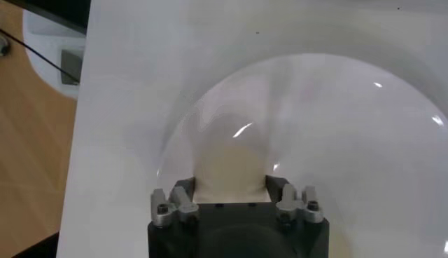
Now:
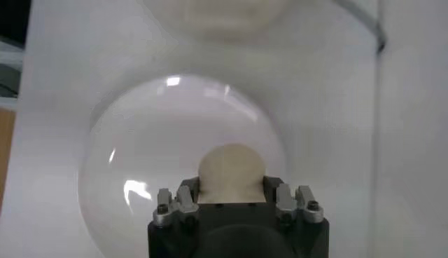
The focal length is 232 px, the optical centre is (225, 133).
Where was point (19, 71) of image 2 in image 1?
[80, 58]
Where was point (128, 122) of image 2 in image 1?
[220, 125]
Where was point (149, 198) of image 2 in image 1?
hidden
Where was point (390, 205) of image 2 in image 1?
out of view
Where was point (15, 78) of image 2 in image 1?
[76, 64]
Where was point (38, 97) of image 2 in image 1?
[102, 86]
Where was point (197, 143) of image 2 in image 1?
[316, 160]
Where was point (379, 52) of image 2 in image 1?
out of view
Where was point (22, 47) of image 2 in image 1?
[84, 31]
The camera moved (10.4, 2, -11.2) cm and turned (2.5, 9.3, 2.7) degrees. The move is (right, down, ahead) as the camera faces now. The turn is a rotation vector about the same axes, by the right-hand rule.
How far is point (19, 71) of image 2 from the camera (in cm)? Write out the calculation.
Same point in image 1: (80, 58)
Lens distortion: small
With the camera's turn undone = (80, 58) rotated by (-2.5, -9.3, -2.7) degrees = (20, 69)
Parallax in y = 69 - 71 = -2 px, too small to triangulate
Depth ≈ 86.4 cm
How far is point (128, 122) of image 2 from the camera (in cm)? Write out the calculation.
Same point in image 1: (220, 125)
Lens distortion: small
With the camera's turn undone = (220, 125) rotated by (-2.5, -9.3, -2.7) degrees = (182, 136)
Parallax in x = 182 - 128 = 54 px
Pixels from centre = 182 - 225 = -43 px
Depth = (focal length × move right - pixels from centre × move ahead) / parallax = (232 × 10.4 - (-43) × (-11.2)) / 54 = (2412.8 - 481.6) / 54 = 1931.2 / 54 = 35.8 cm
